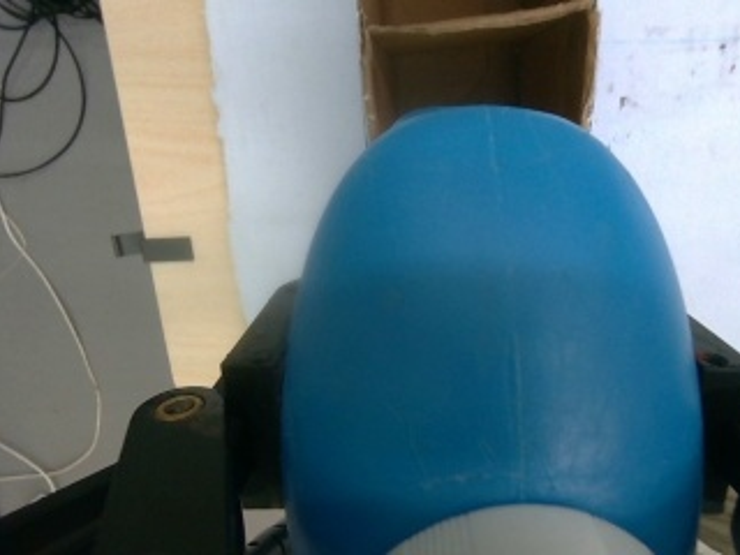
Query: Tell me if the surface at <639, 438> is nearer to the camera than 3.6 cm.
(A) Yes
(B) No
Result: B
Query: Tell me if the surface at <620, 304> is nearer to the camera than 9 cm.
(A) No
(B) Yes
Result: B
Query: Tell me if the surface at <537, 338> is nearer to the camera than 4 cm.
(A) No
(B) Yes
Result: A
Query: Tell me if the surface at <648, 505> is nearer to the camera than 4.6 cm.
(A) Yes
(B) No
Result: B
Query: Tell me if the surface at <135, 132> is nearer to the camera than 50 cm.
(A) Yes
(B) No
Result: A
Query: Tell me if the surface at <329, 95> is nearer to the camera than 20 cm.
(A) No
(B) Yes
Result: A
Query: Does the surface at <26, 40> lie beyond 76 cm of the camera?
(A) No
(B) Yes
Result: B
Query: How far apart, point to point, are the surface at <26, 40> and the surface at <537, 338>?
(A) 135 cm
(B) 317 cm
(C) 207 cm
Result: A
